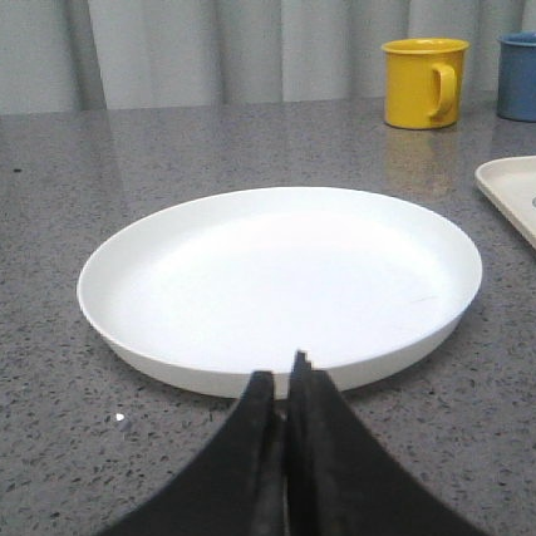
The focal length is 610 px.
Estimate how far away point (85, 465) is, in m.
0.205
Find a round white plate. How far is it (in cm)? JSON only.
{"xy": [211, 289], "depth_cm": 30.7}
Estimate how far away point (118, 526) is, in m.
0.066
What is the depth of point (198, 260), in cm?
33.8
